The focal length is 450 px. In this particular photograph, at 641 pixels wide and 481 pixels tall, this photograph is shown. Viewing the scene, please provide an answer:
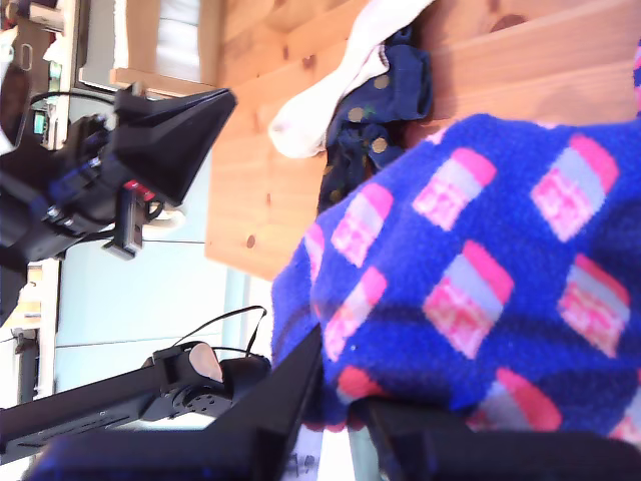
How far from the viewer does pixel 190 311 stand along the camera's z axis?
7.309ft

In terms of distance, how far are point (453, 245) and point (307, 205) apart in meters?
0.503

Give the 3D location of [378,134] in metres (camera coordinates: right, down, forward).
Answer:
(0.048, -0.102, 0.429)

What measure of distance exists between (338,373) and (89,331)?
2.193 m

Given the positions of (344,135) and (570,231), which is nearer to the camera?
(570,231)

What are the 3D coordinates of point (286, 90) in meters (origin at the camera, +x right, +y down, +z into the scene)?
(-0.059, -0.222, 0.661)

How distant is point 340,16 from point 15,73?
1.275 feet

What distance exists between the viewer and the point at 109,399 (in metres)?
0.504

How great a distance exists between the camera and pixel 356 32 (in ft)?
1.544

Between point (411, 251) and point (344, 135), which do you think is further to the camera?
point (344, 135)

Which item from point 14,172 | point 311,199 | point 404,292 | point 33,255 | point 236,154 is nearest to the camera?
point 404,292

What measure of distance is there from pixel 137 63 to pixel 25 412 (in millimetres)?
633

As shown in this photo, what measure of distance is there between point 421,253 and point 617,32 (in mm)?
300

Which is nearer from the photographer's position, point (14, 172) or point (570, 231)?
point (570, 231)

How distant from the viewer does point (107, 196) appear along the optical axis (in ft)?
1.005

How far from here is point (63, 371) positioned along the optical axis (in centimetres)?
195.1

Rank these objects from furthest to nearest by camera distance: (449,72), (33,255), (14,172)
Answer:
(449,72)
(33,255)
(14,172)

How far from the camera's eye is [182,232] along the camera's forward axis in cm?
216.6

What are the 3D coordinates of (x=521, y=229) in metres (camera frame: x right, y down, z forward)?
(0.045, -0.003, 0.105)

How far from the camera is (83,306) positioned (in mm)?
1970

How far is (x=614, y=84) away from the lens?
0.991ft

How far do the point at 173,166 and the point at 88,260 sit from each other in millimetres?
1897

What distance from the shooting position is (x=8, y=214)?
30.6 centimetres
